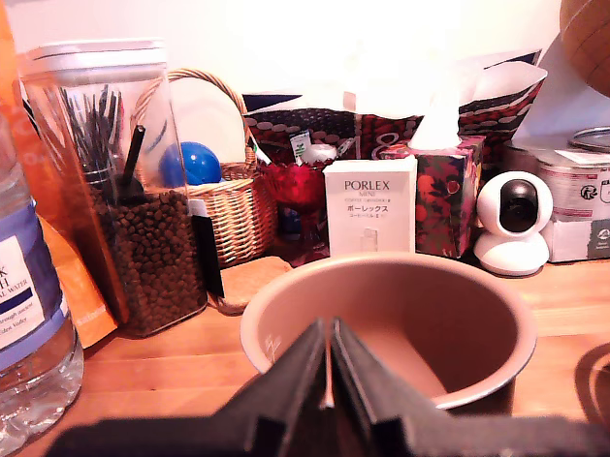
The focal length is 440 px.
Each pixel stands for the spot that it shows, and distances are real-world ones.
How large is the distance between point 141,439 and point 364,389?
4.6cm

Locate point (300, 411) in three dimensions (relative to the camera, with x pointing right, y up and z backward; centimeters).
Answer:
(-0.1, -3.5, -8.4)

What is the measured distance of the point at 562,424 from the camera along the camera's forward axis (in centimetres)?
5.5

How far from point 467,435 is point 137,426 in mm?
42

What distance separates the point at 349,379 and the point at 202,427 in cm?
4.3

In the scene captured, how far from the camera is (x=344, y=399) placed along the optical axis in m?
0.098

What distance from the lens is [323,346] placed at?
113 millimetres

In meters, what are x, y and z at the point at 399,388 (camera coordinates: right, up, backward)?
(0.019, -0.032, -0.088)

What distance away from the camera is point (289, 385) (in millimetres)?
90

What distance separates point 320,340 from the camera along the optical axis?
114 mm

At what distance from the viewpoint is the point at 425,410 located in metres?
0.079

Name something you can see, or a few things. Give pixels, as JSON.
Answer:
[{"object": "box", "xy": [370, 205]}]

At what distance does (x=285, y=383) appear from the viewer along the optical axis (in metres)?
0.091

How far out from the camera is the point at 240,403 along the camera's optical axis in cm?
8.4
